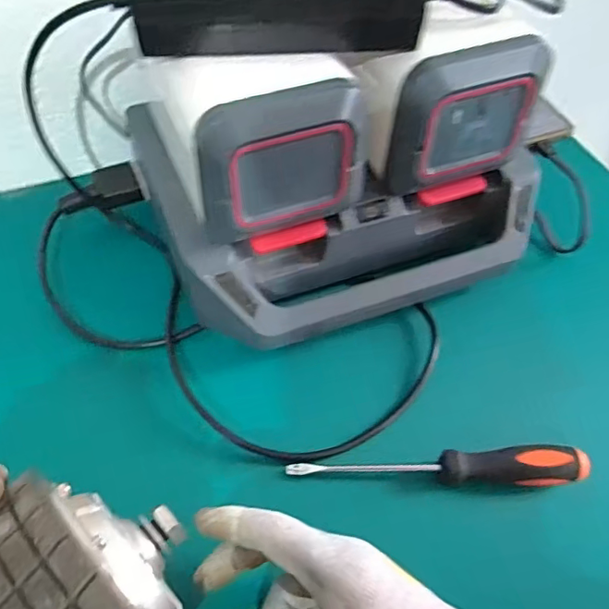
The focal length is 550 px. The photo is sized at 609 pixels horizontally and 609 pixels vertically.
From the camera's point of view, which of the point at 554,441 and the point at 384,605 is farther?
the point at 554,441

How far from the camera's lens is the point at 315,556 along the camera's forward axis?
0.25 m

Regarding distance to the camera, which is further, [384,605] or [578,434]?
[578,434]

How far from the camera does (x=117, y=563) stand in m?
0.22

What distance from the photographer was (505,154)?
420mm

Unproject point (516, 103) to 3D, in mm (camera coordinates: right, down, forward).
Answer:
(141, -132, 392)

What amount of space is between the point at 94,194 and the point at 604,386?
0.54 m

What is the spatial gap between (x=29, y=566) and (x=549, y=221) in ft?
1.53

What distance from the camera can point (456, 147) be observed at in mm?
394

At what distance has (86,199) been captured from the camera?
0.47 meters

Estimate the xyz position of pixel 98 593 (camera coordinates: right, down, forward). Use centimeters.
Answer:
(-8.0, 11.2, 19.7)

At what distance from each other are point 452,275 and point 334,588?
0.914 feet

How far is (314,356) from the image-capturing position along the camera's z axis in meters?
0.43

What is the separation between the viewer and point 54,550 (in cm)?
20.1

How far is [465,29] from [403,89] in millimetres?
56

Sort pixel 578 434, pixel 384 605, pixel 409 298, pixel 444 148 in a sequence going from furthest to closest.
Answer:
1. pixel 578 434
2. pixel 409 298
3. pixel 444 148
4. pixel 384 605

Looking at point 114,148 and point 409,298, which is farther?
point 114,148

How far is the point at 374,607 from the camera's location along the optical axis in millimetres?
229

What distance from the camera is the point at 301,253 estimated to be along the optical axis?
424 millimetres

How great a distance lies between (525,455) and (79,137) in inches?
18.36

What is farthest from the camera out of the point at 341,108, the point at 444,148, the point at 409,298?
the point at 409,298

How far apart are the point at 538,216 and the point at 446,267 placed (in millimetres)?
118

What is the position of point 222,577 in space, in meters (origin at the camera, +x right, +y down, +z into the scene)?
(-0.045, 0.148, 0.280)
